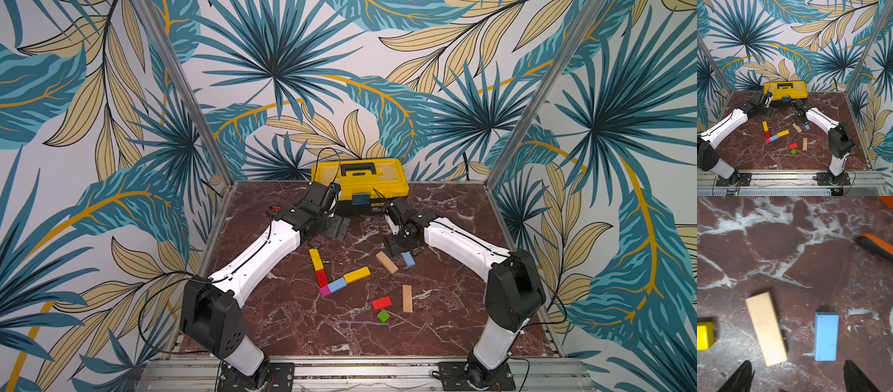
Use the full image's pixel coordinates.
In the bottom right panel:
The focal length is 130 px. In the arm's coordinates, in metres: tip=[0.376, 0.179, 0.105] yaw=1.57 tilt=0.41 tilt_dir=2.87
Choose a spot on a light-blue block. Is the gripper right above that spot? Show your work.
Light-blue block: at (826, 336)
Spot straight below the gripper: (790, 325)
Error right in the picture ≈ 0.047 m
Error up in the picture ≈ -0.011 m
Picture right, in the arm's axes = (cos(yaw), sin(yaw)) = (cos(1.57), sin(1.57)) = (0.001, 1.000)
Picture up, in the arm's axes = (-sin(yaw), cos(yaw)) = (-1.000, 0.001)
Move = error right × picture right + error up × picture up = 0.047 × (0.001, 1.000) + (-0.011) × (-1.000, 0.001) = (0.011, 0.047) m
Target = tip + move = (0.376, 0.179) + (0.011, 0.047) = (0.387, 0.226) m
Distance to move = √(0.011² + 0.047²) = 0.048 m
Lined up (within 0.02 m)? 0.048 ≥ 0.02, so no
